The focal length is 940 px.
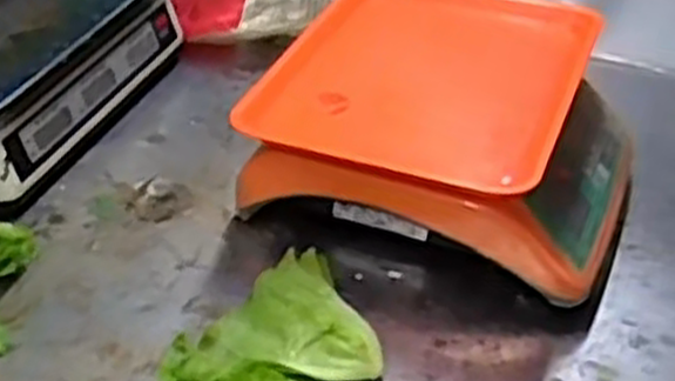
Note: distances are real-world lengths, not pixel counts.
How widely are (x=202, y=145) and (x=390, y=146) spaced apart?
0.31 meters

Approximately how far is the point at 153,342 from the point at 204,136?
296mm

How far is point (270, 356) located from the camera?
0.68 m

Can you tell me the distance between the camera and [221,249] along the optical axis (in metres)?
0.79

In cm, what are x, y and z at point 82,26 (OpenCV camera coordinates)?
(-25.3, -16.3, 91.6)

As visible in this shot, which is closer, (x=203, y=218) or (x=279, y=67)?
(x=279, y=67)

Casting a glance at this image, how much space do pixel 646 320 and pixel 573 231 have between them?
0.277 feet

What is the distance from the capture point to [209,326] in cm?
70.5

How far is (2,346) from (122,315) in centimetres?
9.3

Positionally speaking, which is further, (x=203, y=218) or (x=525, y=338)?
(x=203, y=218)

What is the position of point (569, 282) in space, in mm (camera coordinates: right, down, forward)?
(172, 68, 722)

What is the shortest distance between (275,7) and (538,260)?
0.59m

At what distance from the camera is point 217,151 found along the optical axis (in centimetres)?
90.8

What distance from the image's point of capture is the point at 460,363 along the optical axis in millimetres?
707

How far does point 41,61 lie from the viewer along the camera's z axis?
0.85 m

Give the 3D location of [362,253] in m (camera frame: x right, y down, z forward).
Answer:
(0.020, 0.053, 0.809)

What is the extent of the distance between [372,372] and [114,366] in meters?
0.19

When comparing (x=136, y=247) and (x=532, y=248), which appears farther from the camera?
(x=136, y=247)

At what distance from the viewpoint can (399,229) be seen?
0.78 m

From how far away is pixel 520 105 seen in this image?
2.468 ft

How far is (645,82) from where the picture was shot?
3.404 ft
